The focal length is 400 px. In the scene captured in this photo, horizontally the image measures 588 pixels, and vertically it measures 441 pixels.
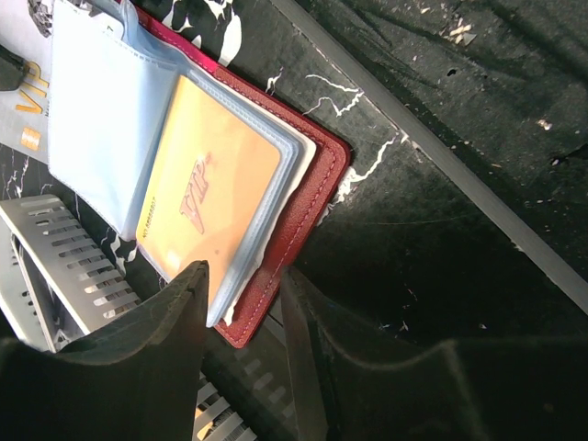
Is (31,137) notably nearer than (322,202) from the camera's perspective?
No

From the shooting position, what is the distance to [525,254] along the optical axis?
0.346 ft

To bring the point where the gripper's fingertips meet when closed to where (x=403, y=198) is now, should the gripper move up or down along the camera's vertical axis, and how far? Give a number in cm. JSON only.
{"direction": "up", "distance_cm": 2.5}

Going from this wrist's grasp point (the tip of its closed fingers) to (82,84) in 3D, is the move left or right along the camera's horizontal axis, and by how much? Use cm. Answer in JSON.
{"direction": "left", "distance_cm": 7.0}

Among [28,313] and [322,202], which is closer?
[322,202]

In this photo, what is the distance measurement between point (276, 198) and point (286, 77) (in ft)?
0.130

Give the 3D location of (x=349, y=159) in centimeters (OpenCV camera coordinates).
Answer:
(1.7, -1.9, 12.5)

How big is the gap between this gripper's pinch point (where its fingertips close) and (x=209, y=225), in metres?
0.023

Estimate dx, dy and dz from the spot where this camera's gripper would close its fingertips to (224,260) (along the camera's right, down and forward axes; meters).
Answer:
(-0.008, -0.003, 0.007)

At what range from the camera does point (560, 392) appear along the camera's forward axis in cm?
3.3

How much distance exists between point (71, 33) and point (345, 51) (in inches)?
4.45

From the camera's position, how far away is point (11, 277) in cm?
27.0

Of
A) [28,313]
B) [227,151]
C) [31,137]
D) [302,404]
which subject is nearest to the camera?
[302,404]

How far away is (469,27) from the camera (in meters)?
0.106

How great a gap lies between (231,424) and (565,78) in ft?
0.607

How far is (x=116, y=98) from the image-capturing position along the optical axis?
154mm

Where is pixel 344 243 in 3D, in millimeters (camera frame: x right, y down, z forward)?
(16, 8, 135)

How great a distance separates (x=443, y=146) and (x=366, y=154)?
0.021 m

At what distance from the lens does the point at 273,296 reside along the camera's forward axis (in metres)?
0.156

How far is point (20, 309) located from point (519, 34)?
0.324 m

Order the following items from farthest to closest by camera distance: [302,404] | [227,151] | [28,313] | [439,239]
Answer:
[28,313]
[227,151]
[439,239]
[302,404]

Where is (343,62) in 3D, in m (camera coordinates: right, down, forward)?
(0.014, -0.048, 0.122)

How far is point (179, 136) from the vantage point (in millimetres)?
151

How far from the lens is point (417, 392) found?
0.040 metres

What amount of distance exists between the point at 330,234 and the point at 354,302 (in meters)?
0.025

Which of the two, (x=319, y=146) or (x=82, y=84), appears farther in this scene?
(x=82, y=84)

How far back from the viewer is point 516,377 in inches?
1.32
